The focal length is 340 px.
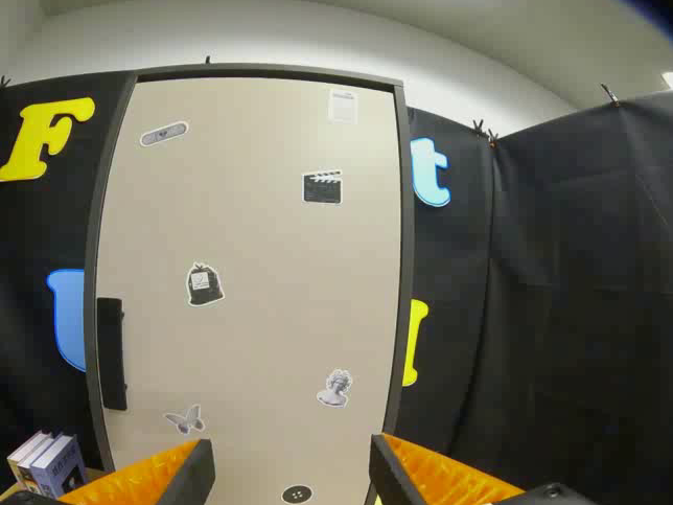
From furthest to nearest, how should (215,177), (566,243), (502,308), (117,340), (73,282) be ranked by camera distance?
1. (502,308)
2. (566,243)
3. (73,282)
4. (215,177)
5. (117,340)

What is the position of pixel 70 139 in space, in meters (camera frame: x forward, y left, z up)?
(0.702, 0.720, 0.405)

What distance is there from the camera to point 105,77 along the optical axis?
0.76 meters

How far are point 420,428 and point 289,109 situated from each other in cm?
120.1

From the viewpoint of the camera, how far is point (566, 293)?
2.583ft

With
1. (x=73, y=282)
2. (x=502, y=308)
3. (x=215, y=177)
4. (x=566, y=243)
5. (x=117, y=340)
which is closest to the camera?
(x=117, y=340)

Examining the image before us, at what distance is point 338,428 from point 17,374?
859 mm

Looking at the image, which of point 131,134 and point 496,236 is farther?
point 496,236

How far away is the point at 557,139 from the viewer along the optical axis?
860 millimetres

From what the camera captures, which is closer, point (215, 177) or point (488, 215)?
point (215, 177)

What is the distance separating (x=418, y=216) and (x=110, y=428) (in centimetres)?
107.4

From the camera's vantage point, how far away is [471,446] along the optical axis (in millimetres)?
916

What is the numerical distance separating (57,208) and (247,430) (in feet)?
2.63

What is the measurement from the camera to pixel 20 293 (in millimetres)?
592

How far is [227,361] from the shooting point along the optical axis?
334mm

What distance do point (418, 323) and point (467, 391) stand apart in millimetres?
333

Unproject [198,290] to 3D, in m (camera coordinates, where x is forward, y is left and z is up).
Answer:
(0.338, 0.145, -0.043)

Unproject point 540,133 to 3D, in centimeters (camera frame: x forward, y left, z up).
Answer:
(92.7, -68.3, 47.4)

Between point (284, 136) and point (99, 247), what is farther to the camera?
point (284, 136)

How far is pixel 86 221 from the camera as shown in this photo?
69.5 cm

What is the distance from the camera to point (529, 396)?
79.9 centimetres

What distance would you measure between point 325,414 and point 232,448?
0.393 ft

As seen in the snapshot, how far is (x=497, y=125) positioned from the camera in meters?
1.37
